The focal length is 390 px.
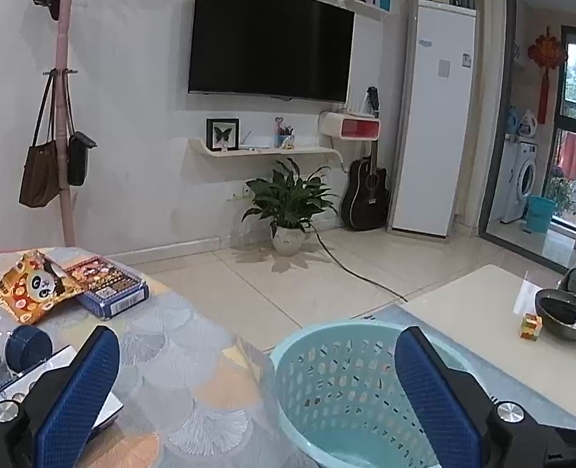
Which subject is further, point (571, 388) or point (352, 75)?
point (352, 75)

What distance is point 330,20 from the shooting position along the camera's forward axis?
2.04m

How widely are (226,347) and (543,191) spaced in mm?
4222

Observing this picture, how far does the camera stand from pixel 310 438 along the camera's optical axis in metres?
0.53

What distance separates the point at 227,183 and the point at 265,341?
3.166 feet

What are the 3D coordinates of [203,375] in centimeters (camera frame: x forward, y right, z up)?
(27.7, -6.3, -10.9)

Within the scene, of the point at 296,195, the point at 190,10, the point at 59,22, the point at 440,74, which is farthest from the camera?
the point at 440,74

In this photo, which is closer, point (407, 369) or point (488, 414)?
point (488, 414)

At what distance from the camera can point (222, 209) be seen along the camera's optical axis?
6.940ft

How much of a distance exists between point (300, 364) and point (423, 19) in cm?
251.7

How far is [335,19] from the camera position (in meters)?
2.05

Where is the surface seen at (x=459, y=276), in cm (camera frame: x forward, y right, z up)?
(217.1, 104.8, -25.7)

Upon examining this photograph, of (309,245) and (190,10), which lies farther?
(309,245)

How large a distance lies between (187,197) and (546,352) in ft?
5.76

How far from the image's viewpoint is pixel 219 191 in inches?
81.61

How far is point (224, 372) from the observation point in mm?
282

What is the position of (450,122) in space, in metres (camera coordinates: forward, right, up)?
(2.390, 1.118, 0.753)

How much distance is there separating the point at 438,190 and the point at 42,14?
2593 mm

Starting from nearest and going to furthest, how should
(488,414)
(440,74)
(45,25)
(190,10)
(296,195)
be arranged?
(488,414) → (45,25) → (190,10) → (296,195) → (440,74)

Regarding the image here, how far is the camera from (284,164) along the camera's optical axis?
88.48 inches

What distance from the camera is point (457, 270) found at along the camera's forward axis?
88.35 inches

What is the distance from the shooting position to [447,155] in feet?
8.11

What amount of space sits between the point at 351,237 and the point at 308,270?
2.066ft
